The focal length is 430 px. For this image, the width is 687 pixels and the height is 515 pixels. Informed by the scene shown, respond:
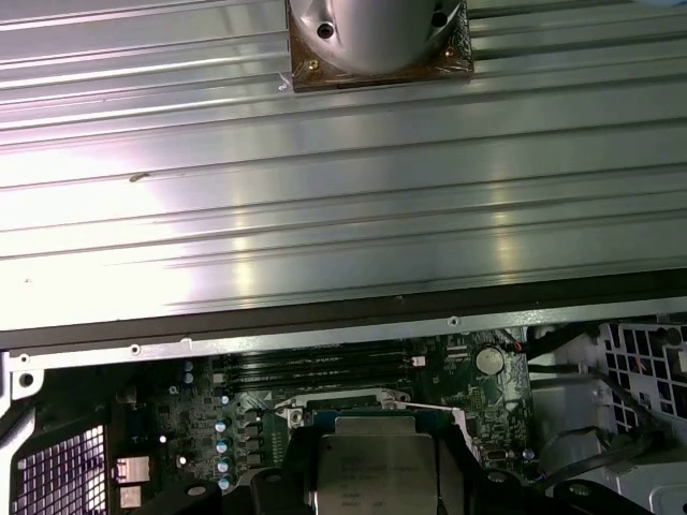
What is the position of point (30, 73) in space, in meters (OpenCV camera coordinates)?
(-0.293, -0.179, 0.396)

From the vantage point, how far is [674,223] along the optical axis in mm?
358

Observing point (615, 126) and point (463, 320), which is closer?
point (463, 320)

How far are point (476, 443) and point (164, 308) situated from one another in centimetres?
27.7

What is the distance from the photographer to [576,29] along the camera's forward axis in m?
0.376

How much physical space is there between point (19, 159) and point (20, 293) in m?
0.124

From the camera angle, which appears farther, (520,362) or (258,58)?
(258,58)

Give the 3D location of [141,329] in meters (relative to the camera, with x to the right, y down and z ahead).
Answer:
(-0.087, 0.029, 0.183)

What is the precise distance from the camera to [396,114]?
37.5cm

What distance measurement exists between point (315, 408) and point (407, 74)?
288mm

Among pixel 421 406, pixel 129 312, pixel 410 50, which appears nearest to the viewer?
pixel 421 406

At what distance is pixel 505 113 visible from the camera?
1.216 feet

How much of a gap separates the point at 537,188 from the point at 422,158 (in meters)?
0.102

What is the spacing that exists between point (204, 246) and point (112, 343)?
195mm

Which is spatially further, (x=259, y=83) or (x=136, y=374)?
(x=259, y=83)

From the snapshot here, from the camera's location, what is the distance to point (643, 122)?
1.199 feet

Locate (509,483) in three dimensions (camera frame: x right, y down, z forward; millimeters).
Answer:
(43, 57, 109)

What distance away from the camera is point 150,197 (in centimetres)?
37.7

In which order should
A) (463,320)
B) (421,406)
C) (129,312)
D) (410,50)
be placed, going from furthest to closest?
1. (129,312)
2. (410,50)
3. (421,406)
4. (463,320)

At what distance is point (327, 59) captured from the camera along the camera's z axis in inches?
14.51

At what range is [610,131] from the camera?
1.201ft

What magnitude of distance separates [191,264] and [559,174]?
1.077 ft

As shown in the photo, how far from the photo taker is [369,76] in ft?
1.215
